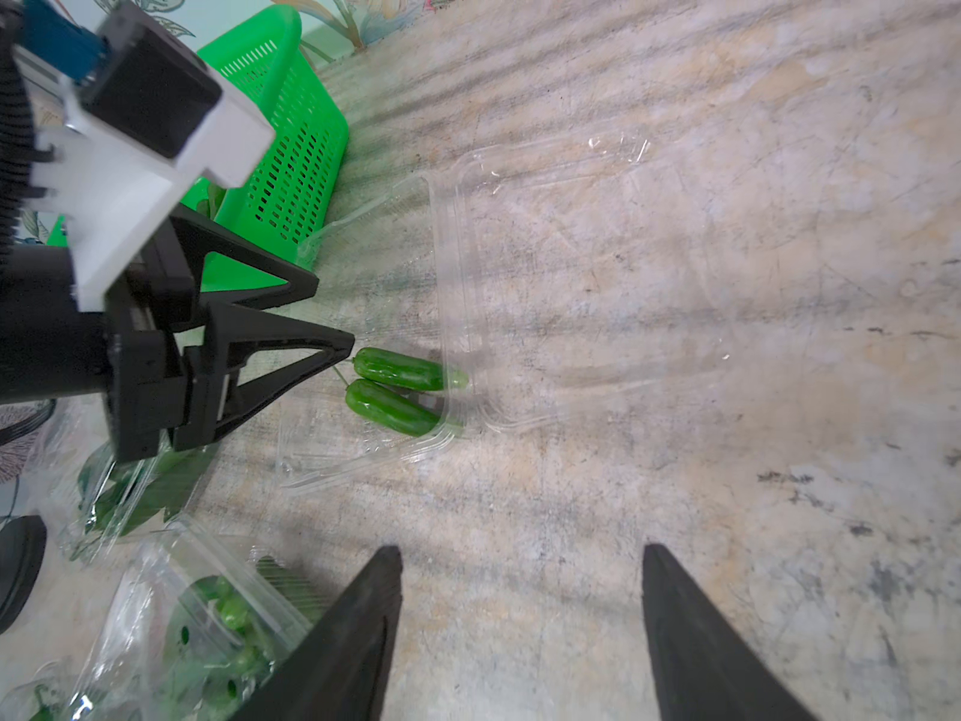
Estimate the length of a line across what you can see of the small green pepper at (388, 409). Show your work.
Physical size: about 6.2 cm
Edges: (348, 388), (429, 430)
Size in the image = sqrt((429 - 348)^2 + (430 - 388)^2) = 91 px
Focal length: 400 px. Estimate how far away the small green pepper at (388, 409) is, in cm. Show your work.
Distance = focal length * physical size / size in the image = 400 * 6.2 / 91 = 27.3 cm
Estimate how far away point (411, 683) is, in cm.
22.3
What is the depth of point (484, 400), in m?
0.259
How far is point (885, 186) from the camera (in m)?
0.198
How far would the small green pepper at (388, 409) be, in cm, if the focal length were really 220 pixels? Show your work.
Distance = focal length * physical size / size in the image = 220 * 6.2 / 91 = 15.0 cm
